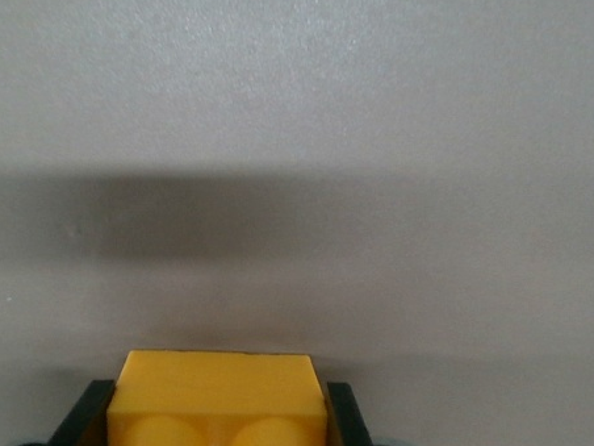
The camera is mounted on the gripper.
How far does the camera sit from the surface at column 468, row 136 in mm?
172 millimeters

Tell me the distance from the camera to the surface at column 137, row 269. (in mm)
163 millimeters

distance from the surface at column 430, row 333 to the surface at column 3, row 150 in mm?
154 millimeters

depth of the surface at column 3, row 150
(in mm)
149 millimeters

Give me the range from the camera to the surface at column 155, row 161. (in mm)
157 millimeters

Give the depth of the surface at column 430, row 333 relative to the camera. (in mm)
184 millimeters

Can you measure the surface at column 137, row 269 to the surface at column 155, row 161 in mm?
36 millimeters

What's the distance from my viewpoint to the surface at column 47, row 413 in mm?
168 millimeters

